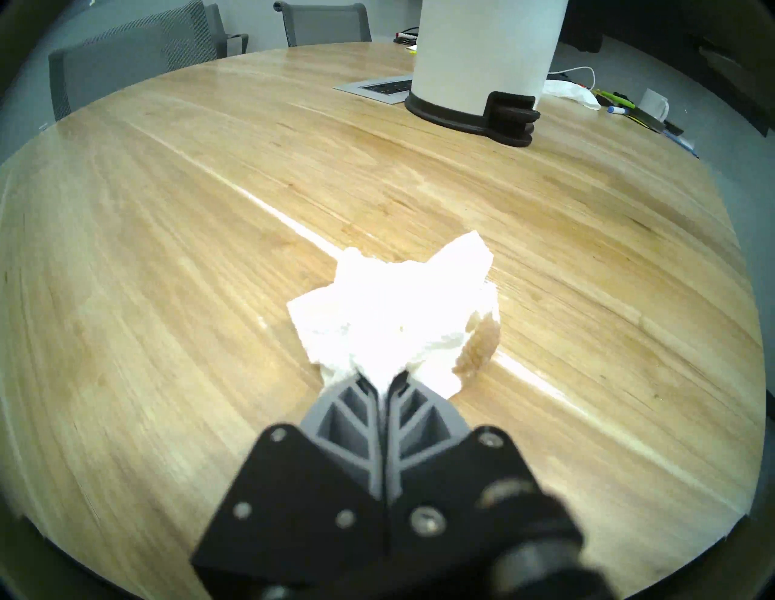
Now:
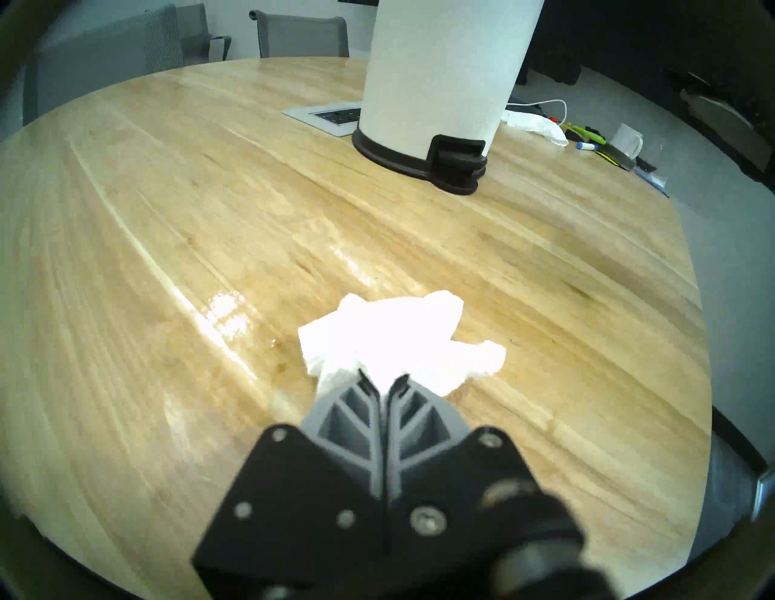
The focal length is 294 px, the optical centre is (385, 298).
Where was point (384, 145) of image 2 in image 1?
[442, 105]
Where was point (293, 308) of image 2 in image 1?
[404, 234]
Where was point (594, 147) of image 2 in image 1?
[624, 111]
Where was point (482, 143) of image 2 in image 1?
[533, 99]
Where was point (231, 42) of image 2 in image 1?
[248, 39]
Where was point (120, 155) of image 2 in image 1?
[192, 128]
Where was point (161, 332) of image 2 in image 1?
[292, 254]
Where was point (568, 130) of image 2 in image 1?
[598, 95]
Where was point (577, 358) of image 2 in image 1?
[651, 274]
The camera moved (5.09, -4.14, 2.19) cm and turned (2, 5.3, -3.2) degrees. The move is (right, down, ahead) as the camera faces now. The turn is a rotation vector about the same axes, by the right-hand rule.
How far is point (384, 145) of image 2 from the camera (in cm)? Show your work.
Match in image 1: (442, 105)
Lens distortion: too large to triangulate
Depth ≈ 32.3 cm
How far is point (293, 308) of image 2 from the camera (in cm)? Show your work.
Match in image 1: (404, 234)
Lens distortion: small
Corrected for the turn = (404, 234) rotated by (-2, -5.3, 3.2) degrees = (380, 245)
Disparity in x = 380 - 293 = 87 px
Pixels from centre = 380 - 385 = -5 px
Depth = (focal length × move right - pixels from centre × move ahead) / disparity = (294 × 5.09 - (-5) × 2.19) / 87 = (1496.46 - (-10.95)) / 87 = 1507.41 / 87 = 17.3 cm
